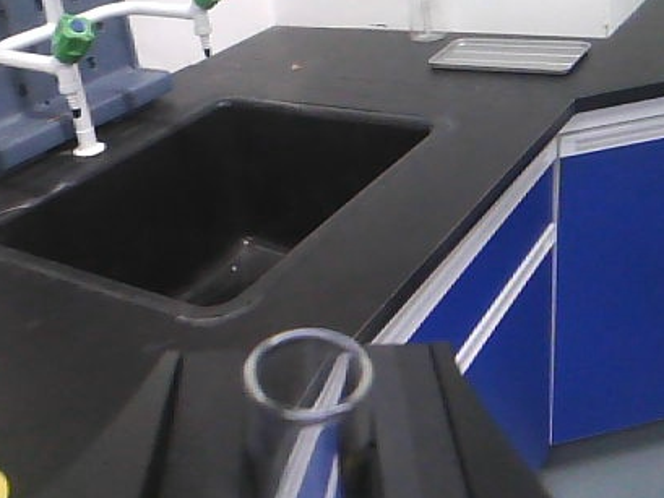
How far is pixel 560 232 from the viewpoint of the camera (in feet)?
4.240

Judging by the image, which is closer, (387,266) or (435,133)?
(387,266)

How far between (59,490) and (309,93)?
1.238 meters

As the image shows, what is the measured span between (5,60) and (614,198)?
0.917 m

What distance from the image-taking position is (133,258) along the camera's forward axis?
1.187 meters

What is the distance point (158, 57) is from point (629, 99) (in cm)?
80.2

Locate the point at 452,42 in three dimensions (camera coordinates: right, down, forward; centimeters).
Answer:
(21.4, -36.9, 142.5)

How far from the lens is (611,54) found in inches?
51.16

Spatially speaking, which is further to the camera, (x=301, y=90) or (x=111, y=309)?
(x=301, y=90)

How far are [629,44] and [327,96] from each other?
20.06 inches

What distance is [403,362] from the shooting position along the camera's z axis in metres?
0.115

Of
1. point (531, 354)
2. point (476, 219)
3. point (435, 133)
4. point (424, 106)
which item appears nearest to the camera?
point (476, 219)

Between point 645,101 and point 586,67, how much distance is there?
11.0 centimetres

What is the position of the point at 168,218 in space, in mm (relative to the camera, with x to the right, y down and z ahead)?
(-256, -48, 1234)

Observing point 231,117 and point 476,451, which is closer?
point 476,451

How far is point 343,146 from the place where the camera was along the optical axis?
1.217 metres

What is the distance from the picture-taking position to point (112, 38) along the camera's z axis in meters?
1.301

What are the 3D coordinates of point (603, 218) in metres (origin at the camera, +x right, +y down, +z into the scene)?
(0.430, -0.050, 1.296)

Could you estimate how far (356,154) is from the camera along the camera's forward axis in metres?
1.212

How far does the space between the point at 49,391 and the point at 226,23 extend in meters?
1.057

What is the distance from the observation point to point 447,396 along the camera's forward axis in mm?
106

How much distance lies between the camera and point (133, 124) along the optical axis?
124.3 cm

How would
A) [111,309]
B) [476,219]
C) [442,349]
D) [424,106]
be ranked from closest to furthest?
[442,349] → [111,309] → [476,219] → [424,106]
